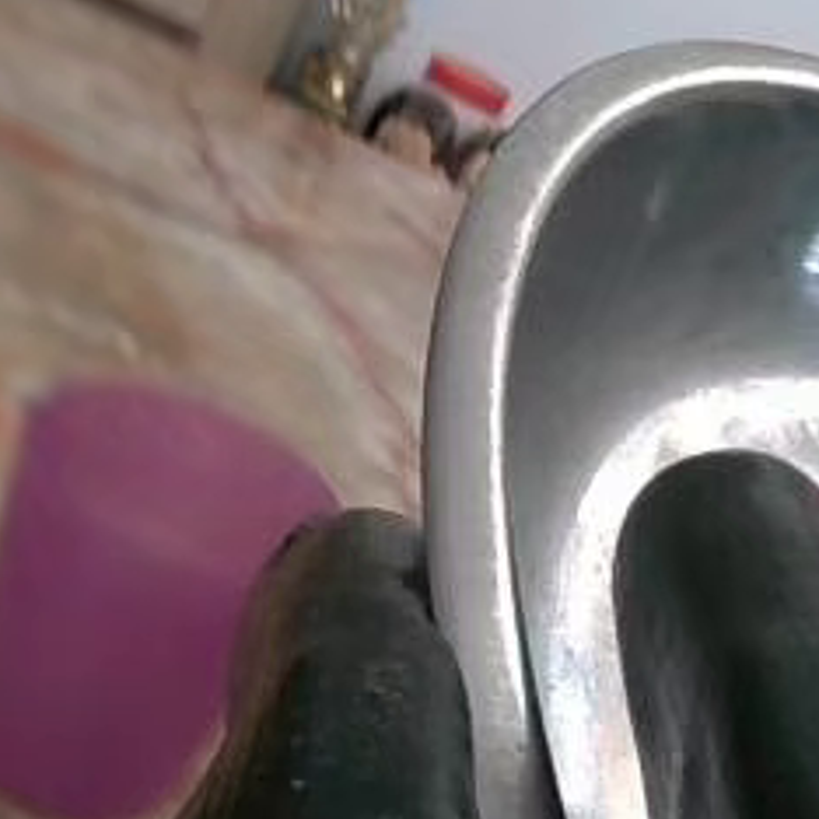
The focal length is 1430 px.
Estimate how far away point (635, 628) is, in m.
0.096
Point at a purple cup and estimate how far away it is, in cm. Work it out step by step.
Position in the image: (106, 726)
Edge pixels: (15, 795), (209, 407)
Size in the image = sqrt((209 - 15)**2 + (795 - 407)**2) = 434 px
True size ~ 9.8 cm
Distance = focal length * true size / size in the image = 1430 * 9.8 / 434 = 32.3 cm
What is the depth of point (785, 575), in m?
0.082
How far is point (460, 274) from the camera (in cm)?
11.0
